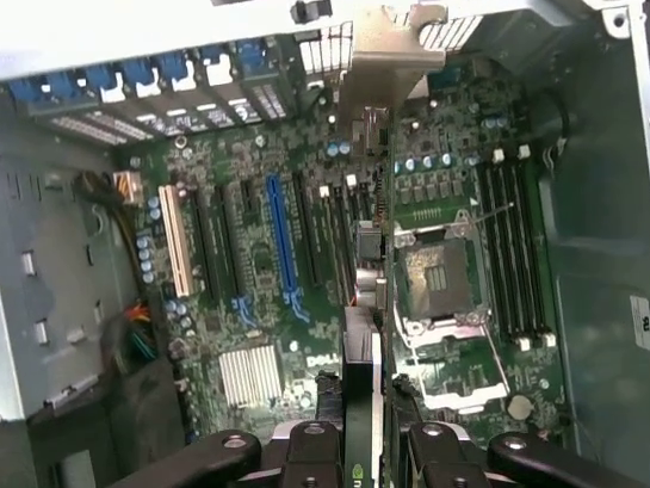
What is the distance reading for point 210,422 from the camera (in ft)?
1.25

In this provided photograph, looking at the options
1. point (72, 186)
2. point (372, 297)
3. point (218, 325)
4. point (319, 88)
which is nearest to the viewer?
point (372, 297)

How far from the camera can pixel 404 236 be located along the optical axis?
0.37 metres

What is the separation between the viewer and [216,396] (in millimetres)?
379

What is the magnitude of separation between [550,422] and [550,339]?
0.249ft

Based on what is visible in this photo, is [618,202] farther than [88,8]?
No

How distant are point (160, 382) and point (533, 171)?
0.32 meters

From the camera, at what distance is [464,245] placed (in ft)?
1.21

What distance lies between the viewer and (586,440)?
349 millimetres

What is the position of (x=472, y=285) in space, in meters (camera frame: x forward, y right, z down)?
(0.369, 0.118, 0.033)

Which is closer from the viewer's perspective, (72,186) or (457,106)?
(72,186)

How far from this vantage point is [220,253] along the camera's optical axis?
37.6 centimetres

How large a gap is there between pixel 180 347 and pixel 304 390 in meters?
0.10

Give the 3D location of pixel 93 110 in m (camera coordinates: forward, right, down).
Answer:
(0.276, -0.134, -0.077)

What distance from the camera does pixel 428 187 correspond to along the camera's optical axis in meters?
0.36

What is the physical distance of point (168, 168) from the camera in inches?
14.48

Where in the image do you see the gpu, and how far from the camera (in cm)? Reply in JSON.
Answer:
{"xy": [364, 374], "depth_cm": 13.2}

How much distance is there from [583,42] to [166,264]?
12.67 inches
